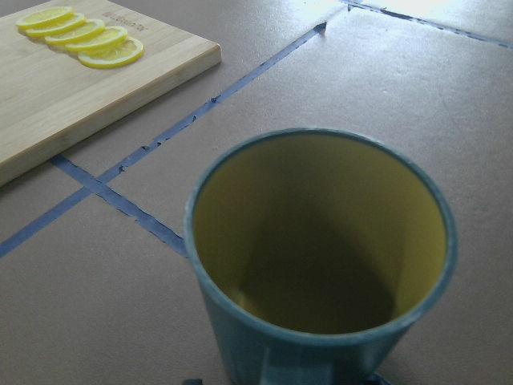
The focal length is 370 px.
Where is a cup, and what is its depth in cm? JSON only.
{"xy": [332, 297], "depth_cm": 18.8}
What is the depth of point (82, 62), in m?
0.34
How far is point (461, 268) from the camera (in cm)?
21.0
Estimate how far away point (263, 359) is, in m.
0.11
